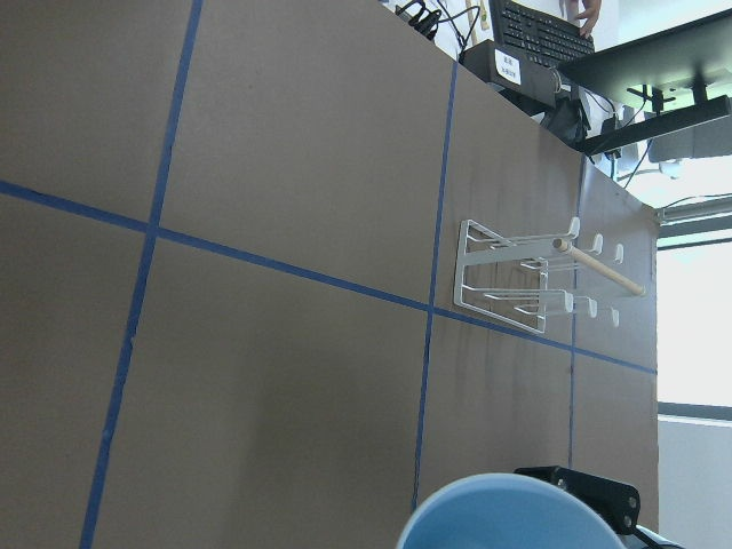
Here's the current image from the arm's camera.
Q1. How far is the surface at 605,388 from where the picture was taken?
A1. 107.6 centimetres

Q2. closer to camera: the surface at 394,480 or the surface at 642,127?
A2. the surface at 394,480

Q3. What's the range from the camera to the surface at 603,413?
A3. 105.8 centimetres

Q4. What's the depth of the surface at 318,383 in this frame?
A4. 61.1 centimetres

